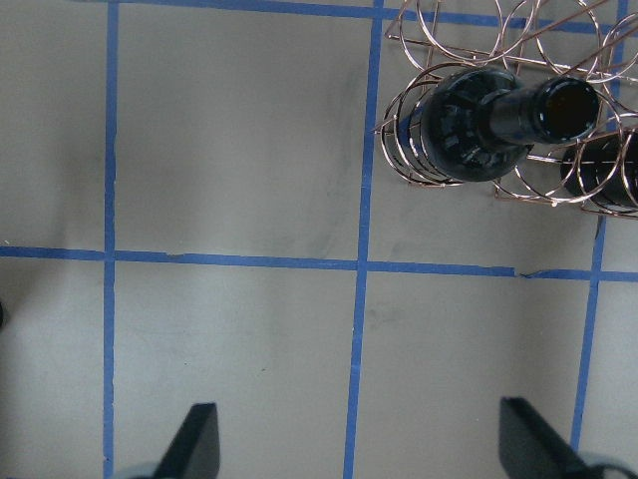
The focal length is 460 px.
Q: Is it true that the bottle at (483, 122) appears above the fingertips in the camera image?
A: Yes.
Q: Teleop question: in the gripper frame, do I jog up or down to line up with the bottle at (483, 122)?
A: Up.
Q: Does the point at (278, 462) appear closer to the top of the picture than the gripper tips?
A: No.
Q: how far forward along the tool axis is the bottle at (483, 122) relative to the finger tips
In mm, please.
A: 104 mm.
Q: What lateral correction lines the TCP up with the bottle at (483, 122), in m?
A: 0.077 m to the right.
